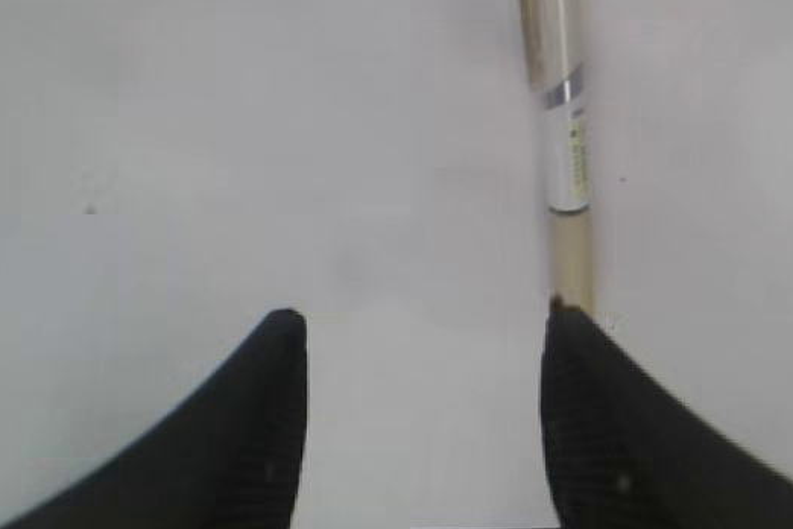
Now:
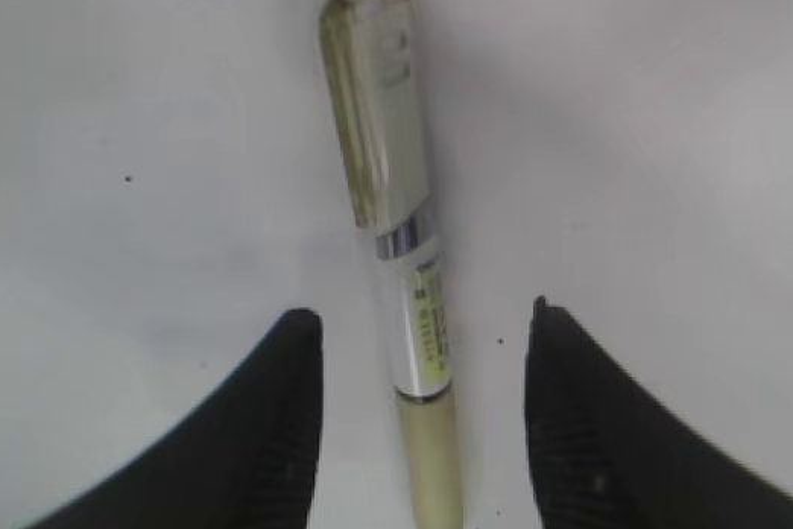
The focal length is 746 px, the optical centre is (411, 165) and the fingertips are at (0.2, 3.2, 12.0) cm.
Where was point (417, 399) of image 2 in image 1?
[564, 212]
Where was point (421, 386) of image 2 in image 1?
[568, 203]
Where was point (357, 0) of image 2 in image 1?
out of view
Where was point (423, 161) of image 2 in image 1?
[579, 37]
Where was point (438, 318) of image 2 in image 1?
[584, 153]
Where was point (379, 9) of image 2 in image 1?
out of view
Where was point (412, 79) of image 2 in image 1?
out of view
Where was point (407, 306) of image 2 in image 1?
[562, 144]
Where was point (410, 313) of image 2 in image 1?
[564, 149]
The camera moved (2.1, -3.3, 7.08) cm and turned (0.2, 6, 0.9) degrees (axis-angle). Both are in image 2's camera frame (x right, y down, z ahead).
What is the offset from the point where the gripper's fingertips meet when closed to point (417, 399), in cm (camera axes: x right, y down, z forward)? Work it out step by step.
Same point in image 1: (564, 212)
Lens distortion: small
With the camera's turn undone = (564, 212) rotated by (-0.2, -6, -0.9) degrees = (485, 212)
Disparity in y = 212 − 399 = -187 px
Pixels from centre = 212 − 165 = 47 px
Depth = (focal length × move down − pixels from centre × move ahead) ÷ disparity = (746 × (-3.3) − 47 × 7.08) ÷ (-187) = (-2461.8 − 332.76) ÷ (-187) = -2794.56 ÷ (-187) = 14.9 cm
Right of the camera = (x − centre x) × depth ÷ focal length = (417 − 411) × 14.9 ÷ 746 = 0.1 cm
Down from the camera = (y − centre y) × depth ÷ focal length = (399 − 165) × 14.9 ÷ 746 = 4.7 cm
Offset = (right, down, depth) − fingertips = (0.1, 4.7, 14.9) − (0.2, 3.2, 12.0) = (-0.1, 1.5, 2.9) cm
Between the fingers? no
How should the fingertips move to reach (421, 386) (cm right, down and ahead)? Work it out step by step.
Same point in image 1: (568, 203)
Lens distortion: small
With the camera's turn undone = (568, 203) rotated by (-0.2, -6, -0.9) degrees = (488, 203)
Disparity in y = 203 − 386 = -183 px
Pixels from centre = 203 − 165 = 38 px
Depth = (focal length × move down − pixels from centre × move ahead) ÷ disparity = (746 × (-3.3) − 38 × 7.08) ÷ (-183) = (-2461.8 − 269.04) ÷ (-183) = -2730.84 ÷ (-183) = 14.9 cm
Right of the camera = (x − centre x) × depth ÷ focal length = (421 − 411) × 14.9 ÷ 746 = 0.2 cm
Down from the camera = (y − centre y) × depth ÷ focal length = (386 − 165) × 14.9 ÷ 746 = 4.4 cm
Offset = (right, down, depth) − fingertips = (0.2, 4.4, 14.9) − (0.2, 3.2, 12.0) = (0.0, 1.2, 2.9) cm
Between the fingers? no
